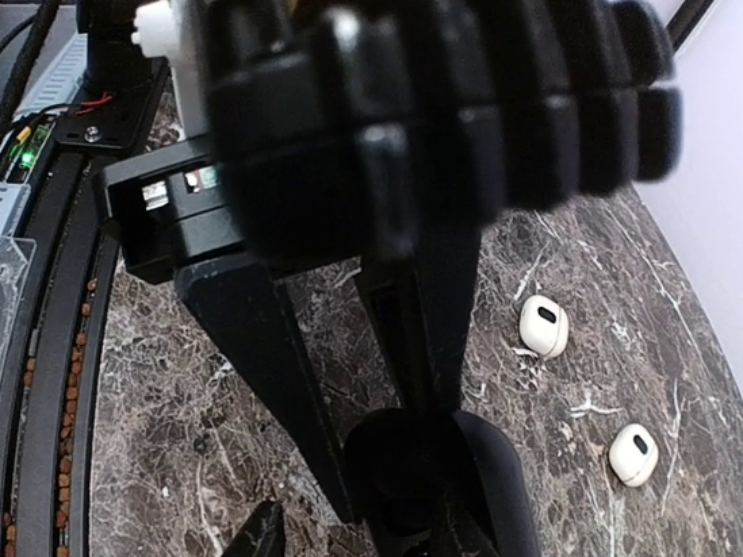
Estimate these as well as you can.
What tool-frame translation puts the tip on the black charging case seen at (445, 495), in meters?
Estimate: 0.018 m right, 0.009 m up and 0.000 m back.
